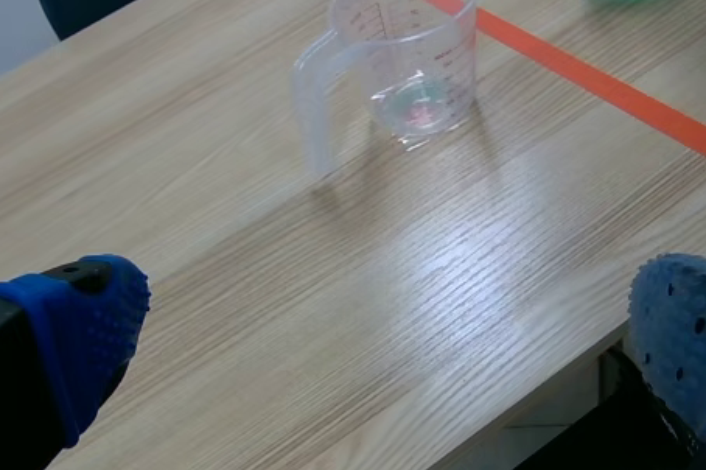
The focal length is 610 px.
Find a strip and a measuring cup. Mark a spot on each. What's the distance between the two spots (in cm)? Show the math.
Strip: pixel (700, 137), depth ≈ 35.5 cm
Measuring cup: pixel (406, 47), depth ≈ 34.9 cm
Offset across the image ≈ 18.0 cm
Depth offset = 35.5 − 34.9 = 0.6 cm
Distance = √(offset across the image² + depth offset²) = √(18.0² + 0.6²) = 18.0 cm
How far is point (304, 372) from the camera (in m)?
0.330
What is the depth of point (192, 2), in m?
0.619
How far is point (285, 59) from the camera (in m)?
0.513
